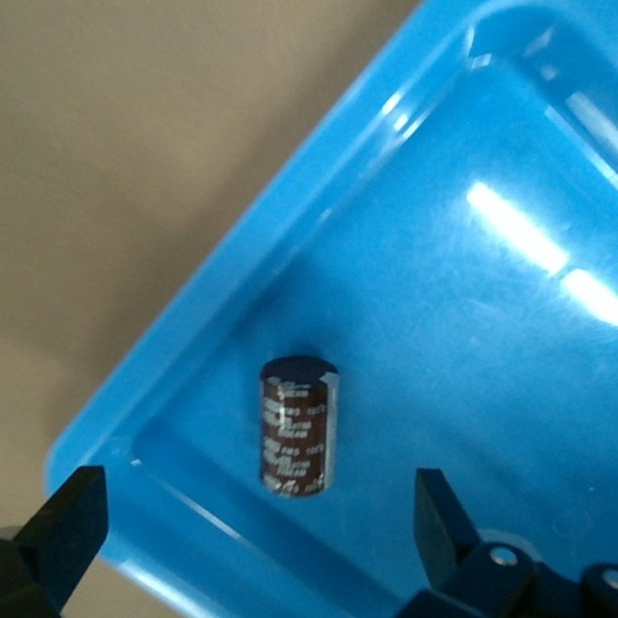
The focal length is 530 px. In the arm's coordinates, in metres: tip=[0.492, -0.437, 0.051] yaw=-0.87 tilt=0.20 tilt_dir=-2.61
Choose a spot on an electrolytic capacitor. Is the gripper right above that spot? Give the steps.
Electrolytic capacitor: at (299, 425)
Where the gripper would land: (267, 450)
Error right in the picture ≈ 0.012 m
Error up in the picture ≈ 0.011 m
Picture right, in the arm's axes = (cos(yaw), sin(yaw)) = (cos(-0.87), sin(-0.87)) = (0.645, -0.764)
Picture up, in the arm's axes = (-sin(yaw), cos(yaw)) = (0.764, 0.645)
Move = error right · picture right + error up · picture up = 0.012 · (0.645, -0.764) + 0.011 · (0.764, 0.645) = (0.016, -0.002) m
New position = tip + move = (0.492, -0.437) + (0.016, -0.002) = (0.508, -0.439) m
Distance to move = √(0.016² + (-0.002)²) = 0.016 m
Lined up (within 0.02 m)? 0.016 < 0.02, so yes
